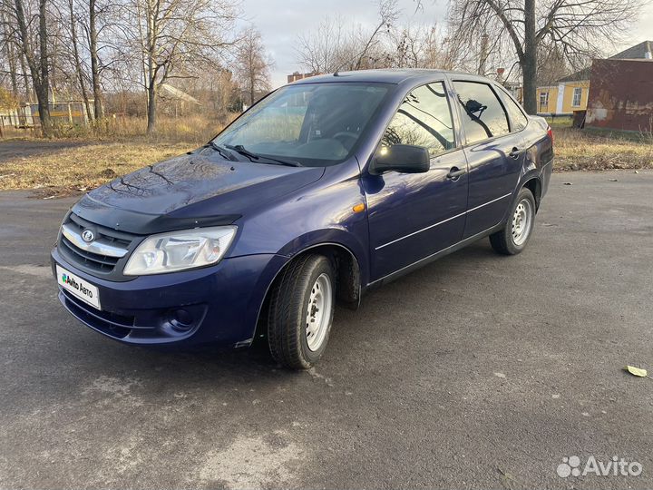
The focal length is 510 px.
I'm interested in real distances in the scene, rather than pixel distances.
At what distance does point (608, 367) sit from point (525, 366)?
0.49 metres

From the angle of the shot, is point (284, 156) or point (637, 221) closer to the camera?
point (284, 156)

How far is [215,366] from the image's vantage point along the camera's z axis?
10.4 ft

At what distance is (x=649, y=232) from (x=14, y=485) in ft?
21.8

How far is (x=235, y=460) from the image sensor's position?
2340 millimetres

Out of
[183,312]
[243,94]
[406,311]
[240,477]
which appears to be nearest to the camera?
[240,477]

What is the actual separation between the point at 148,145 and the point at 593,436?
18.7m

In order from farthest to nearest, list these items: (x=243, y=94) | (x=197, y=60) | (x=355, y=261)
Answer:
(x=243, y=94) > (x=197, y=60) > (x=355, y=261)

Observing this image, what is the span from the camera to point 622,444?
2.43m

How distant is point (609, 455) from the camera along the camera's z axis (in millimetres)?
2355

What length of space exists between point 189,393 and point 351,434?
97cm

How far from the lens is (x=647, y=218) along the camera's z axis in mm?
6820

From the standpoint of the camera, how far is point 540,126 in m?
5.48

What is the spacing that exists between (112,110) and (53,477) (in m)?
34.8

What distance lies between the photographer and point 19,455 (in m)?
2.36

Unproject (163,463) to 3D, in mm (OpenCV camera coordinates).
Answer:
(-741, 993, 2320)

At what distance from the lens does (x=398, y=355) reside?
3312 mm

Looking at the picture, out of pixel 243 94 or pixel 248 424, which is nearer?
pixel 248 424

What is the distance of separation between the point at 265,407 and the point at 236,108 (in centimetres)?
4704

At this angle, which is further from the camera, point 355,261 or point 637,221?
point 637,221

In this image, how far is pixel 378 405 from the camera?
2.76 m

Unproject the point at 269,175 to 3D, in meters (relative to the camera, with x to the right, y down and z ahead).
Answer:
(-0.34, -0.42, 3.09)

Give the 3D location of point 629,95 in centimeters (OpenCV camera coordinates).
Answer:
(1478, -727, 2483)
